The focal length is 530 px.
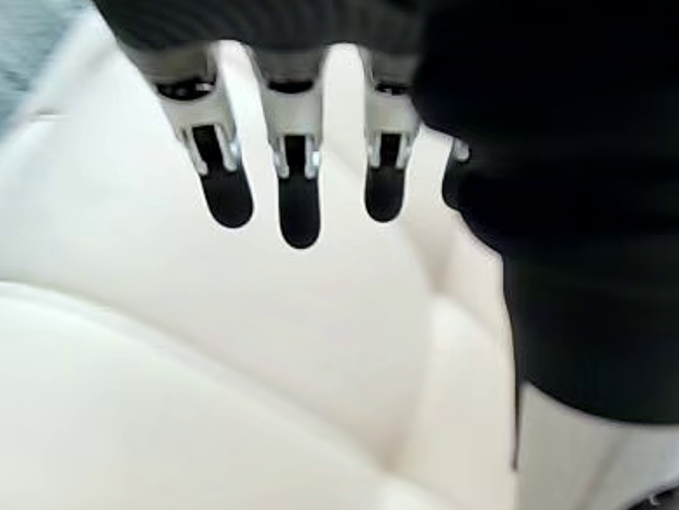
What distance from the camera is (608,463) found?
66 mm

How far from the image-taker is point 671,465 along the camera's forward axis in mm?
64

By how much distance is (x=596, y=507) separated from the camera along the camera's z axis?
70mm

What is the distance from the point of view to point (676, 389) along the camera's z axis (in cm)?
5.9

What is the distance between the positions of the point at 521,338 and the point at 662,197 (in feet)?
0.081

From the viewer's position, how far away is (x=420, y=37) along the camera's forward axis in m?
0.067

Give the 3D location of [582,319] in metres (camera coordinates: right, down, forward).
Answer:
(0.028, 0.008, 0.060)

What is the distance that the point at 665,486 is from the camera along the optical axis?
0.067 metres

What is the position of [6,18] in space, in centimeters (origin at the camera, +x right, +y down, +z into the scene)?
(-34.2, -23.9, 59.0)

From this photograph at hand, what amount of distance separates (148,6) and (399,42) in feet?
0.110

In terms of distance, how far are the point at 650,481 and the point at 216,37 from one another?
0.086 m

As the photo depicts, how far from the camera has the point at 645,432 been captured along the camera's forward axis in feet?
0.203

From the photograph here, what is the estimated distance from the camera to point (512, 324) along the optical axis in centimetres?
7.2

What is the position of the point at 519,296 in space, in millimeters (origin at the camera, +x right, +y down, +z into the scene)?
(23, 5, 67)

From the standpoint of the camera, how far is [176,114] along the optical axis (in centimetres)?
13.0
